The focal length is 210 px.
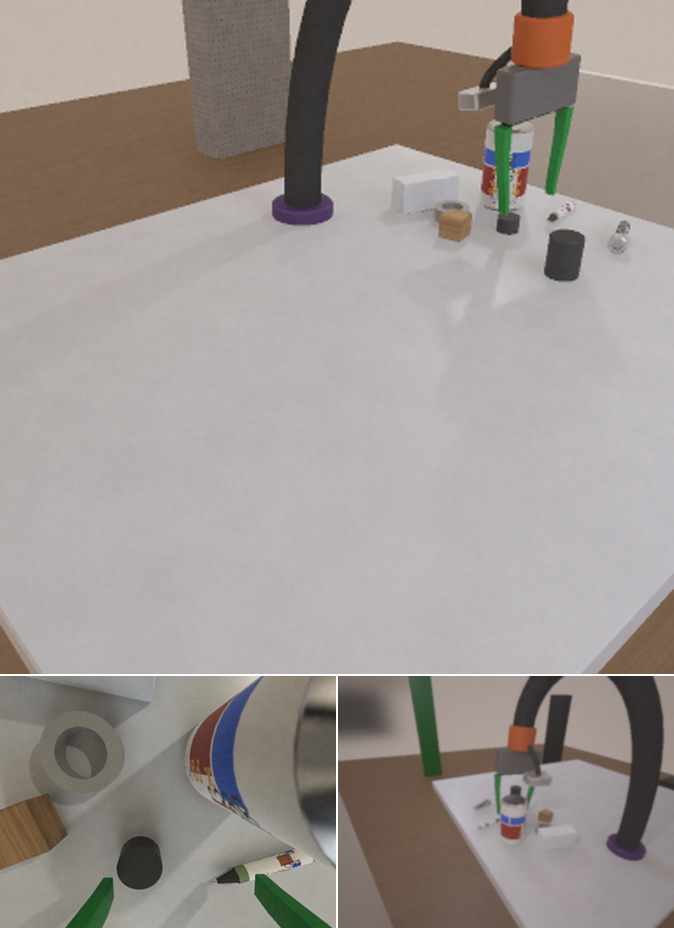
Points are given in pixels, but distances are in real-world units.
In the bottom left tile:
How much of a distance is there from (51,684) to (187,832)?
0.140 m

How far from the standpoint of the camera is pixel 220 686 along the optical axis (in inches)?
5.80

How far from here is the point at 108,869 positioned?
0.535ft

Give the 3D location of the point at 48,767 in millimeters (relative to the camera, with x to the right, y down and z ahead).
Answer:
(-74, -21, 127)

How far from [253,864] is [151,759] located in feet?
0.365

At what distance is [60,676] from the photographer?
0.397 ft

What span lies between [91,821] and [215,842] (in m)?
0.096

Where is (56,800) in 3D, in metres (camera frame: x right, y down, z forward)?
(-0.081, -0.001, 0.150)

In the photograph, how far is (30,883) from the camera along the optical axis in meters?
0.159

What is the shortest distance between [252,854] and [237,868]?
19 mm

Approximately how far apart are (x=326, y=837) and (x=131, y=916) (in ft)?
0.552

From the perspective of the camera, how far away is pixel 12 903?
0.525ft

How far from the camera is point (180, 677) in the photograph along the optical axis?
0.144 m

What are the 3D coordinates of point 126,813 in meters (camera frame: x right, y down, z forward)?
(-0.031, 0.008, 0.157)

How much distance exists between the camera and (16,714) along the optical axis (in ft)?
0.449

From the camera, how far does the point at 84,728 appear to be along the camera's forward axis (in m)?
0.131

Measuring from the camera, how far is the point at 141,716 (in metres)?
0.145
